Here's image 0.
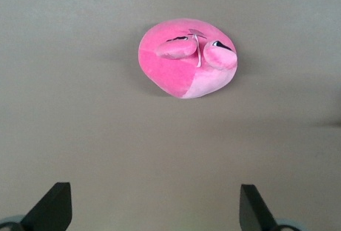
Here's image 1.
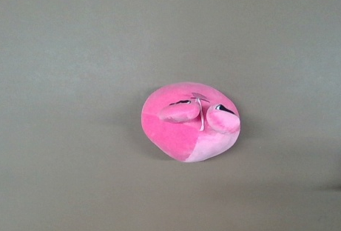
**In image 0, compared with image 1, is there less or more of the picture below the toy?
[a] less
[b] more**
[b]

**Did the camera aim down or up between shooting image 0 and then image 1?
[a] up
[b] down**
[a]

